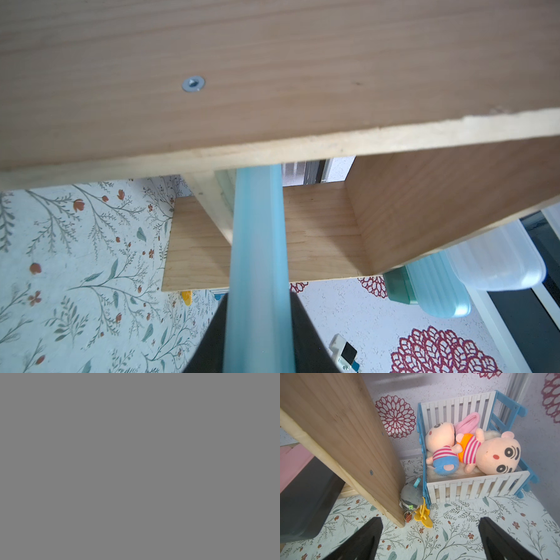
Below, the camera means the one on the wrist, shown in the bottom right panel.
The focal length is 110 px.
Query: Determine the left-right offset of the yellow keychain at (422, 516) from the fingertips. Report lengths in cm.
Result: left: 2.4
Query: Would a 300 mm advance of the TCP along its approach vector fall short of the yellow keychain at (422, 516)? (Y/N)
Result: N
